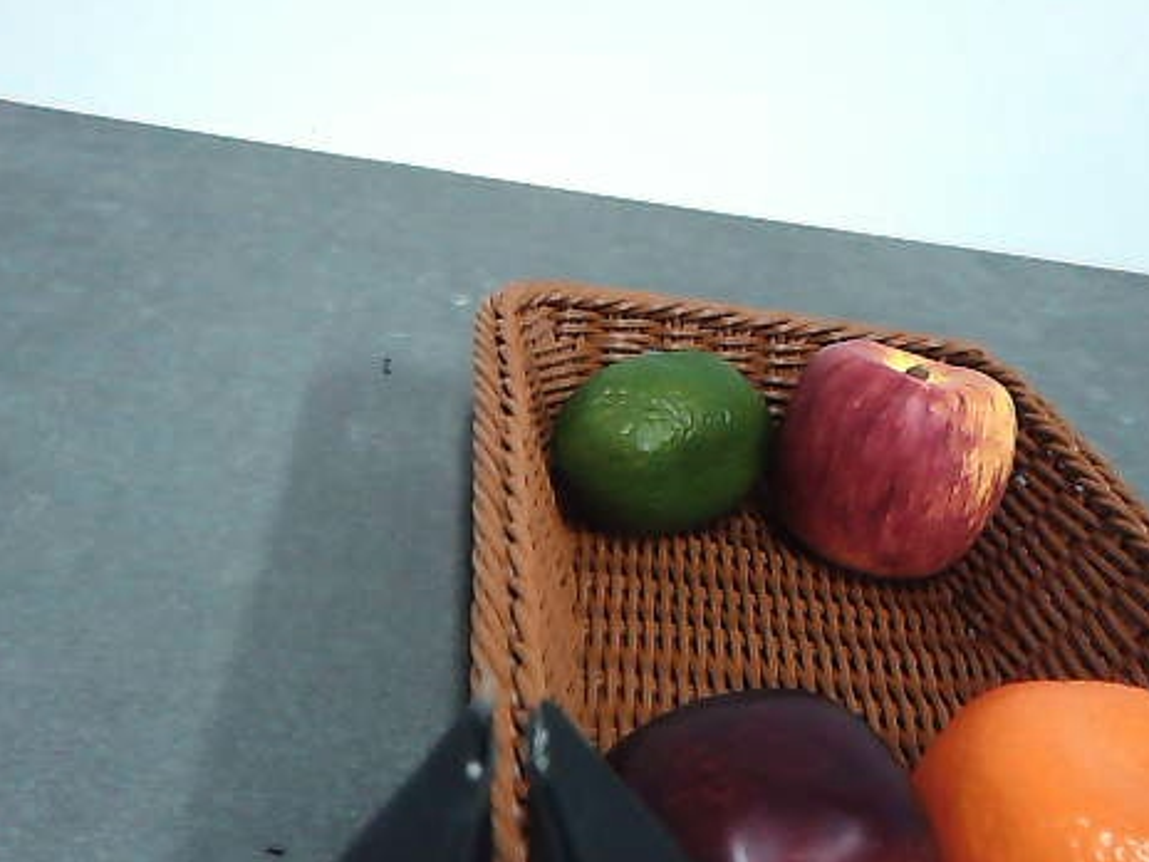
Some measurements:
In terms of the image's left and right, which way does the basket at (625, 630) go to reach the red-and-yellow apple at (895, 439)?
right
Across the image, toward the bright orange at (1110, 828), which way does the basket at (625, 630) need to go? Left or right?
right
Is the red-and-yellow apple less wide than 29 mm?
no
